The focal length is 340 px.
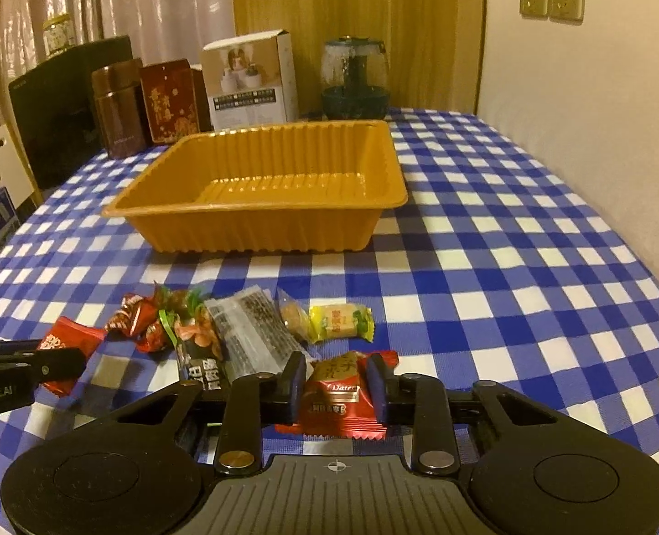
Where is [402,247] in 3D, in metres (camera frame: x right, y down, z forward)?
(0.065, -0.018, 0.301)

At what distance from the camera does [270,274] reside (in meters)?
0.281

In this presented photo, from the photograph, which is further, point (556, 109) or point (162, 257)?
point (556, 109)

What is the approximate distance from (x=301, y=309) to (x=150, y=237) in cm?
17.9

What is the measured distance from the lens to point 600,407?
15.8 centimetres

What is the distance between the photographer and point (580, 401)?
166mm

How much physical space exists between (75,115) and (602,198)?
1.114 m

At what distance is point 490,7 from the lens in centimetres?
48.5

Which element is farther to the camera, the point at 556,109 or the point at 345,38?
the point at 345,38

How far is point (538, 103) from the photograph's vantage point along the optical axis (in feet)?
1.421

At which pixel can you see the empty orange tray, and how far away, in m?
[255,233], 0.282 m

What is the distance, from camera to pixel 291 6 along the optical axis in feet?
1.668

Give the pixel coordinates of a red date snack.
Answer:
(335, 393)

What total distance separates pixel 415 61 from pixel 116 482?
0.746 m

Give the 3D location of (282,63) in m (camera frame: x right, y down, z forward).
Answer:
(-0.078, -0.331, 0.479)

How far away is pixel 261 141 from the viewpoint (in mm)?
407

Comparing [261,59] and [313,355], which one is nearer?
[313,355]

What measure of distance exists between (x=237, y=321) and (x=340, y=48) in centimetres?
48.7

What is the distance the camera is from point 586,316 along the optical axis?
0.220m
